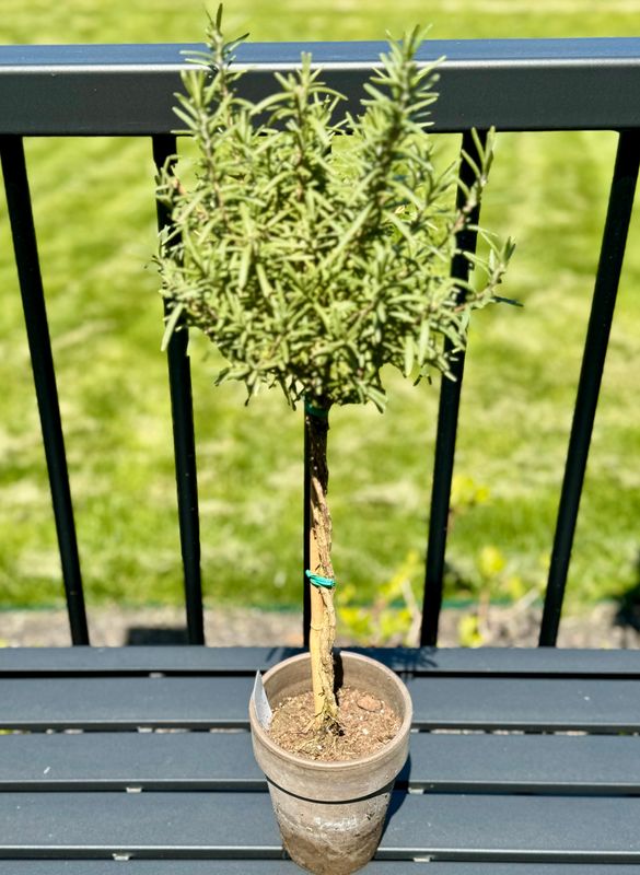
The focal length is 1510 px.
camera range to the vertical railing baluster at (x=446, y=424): 1367 mm
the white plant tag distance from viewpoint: 1220 mm
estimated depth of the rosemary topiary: 1040 mm
